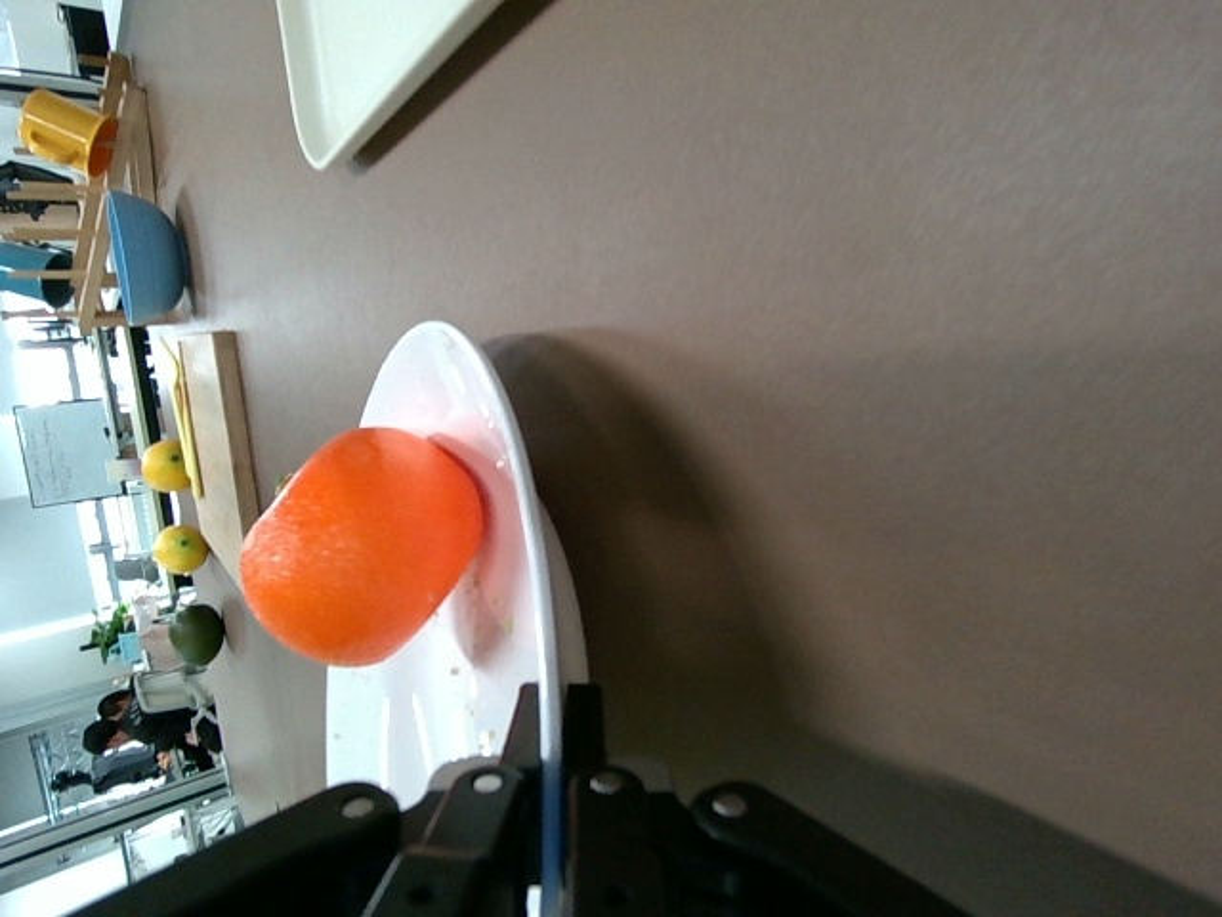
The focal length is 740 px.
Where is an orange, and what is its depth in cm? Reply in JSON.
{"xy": [371, 533], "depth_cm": 19.5}
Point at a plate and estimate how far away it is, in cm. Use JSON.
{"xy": [358, 58], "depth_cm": 28.2}
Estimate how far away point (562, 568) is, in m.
0.161
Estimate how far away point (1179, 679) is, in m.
0.093
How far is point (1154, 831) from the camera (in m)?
0.098
